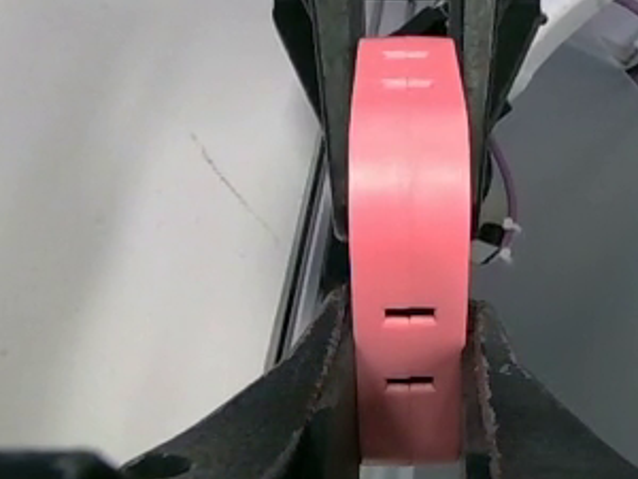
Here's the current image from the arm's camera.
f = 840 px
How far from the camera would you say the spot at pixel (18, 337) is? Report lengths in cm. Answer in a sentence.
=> The spot at pixel (18, 337) lies at roughly 48.2cm from the camera.
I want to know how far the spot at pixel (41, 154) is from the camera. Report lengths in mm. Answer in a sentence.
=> Looking through the camera, the spot at pixel (41, 154) is about 546mm away.
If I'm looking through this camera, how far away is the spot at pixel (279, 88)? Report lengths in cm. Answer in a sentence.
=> The range from the camera to the spot at pixel (279, 88) is 64.2cm.
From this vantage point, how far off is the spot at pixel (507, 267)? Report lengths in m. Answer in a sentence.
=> In camera coordinates, the spot at pixel (507, 267) has a depth of 0.619m.
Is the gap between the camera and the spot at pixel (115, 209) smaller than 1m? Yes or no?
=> yes
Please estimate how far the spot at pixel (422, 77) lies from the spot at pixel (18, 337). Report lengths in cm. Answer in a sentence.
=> The actual distance between the spot at pixel (422, 77) and the spot at pixel (18, 337) is close to 40.8cm.
